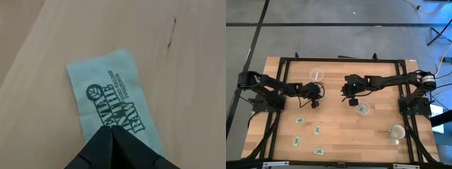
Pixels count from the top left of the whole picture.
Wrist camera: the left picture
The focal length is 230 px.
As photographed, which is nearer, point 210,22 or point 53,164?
point 53,164

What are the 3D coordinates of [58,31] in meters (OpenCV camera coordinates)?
(-0.030, -0.030, 0.129)

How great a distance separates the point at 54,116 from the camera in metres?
0.111

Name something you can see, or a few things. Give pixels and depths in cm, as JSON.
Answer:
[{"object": "light green Stevia packet", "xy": [110, 93], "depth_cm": 12.1}]

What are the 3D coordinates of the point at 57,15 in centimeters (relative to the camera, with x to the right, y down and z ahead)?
(-3.2, -4.0, 13.2)

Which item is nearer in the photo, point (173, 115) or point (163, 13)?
point (173, 115)

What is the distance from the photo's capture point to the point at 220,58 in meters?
0.140

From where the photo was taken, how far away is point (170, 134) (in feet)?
0.388

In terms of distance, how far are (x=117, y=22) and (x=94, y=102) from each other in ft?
0.166

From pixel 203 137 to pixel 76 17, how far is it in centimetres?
9.3

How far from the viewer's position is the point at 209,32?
145 millimetres

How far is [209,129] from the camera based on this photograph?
0.405 feet

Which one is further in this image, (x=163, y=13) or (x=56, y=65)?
(x=163, y=13)

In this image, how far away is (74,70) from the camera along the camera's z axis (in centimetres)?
12.2

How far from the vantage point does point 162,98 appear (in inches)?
4.92

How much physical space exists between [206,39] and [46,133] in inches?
4.09

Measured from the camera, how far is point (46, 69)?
0.119 meters
